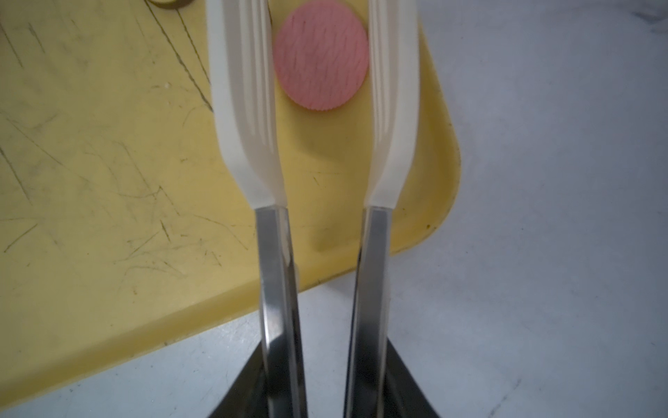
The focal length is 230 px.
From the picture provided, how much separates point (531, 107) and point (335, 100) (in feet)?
0.309

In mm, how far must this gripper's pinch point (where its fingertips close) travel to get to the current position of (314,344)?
34

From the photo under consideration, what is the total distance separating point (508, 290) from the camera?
0.396 feet

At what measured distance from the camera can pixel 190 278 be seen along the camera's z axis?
0.120 metres

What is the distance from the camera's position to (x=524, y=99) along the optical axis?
0.110 meters

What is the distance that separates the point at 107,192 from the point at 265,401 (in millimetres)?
118

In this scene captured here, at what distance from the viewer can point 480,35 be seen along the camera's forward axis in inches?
4.24

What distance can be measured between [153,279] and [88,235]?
38 mm

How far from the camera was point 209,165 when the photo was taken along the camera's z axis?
0.114 metres

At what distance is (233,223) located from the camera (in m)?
0.117

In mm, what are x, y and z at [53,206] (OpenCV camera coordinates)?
(-136, -1, 117)

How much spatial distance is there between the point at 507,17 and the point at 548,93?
3.8 centimetres

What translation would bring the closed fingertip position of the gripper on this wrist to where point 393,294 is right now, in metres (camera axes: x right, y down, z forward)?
(0.035, -0.009, 0.026)

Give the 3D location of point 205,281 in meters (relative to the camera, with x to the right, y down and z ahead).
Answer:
(-0.061, 0.035, 0.120)

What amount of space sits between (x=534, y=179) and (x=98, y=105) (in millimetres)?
214

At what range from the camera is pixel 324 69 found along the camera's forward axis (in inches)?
3.92

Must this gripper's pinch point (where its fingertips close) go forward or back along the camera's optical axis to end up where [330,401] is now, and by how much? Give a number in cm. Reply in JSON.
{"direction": "forward", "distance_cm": 3.3}

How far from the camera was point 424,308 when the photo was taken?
4.81 inches

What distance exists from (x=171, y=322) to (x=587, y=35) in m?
0.239

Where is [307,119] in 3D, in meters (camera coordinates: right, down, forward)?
(-0.009, -0.039, 0.111)

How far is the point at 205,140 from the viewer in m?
0.113

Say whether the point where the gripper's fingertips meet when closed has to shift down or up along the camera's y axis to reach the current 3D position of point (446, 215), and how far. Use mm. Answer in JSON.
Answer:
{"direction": "up", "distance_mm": 48}
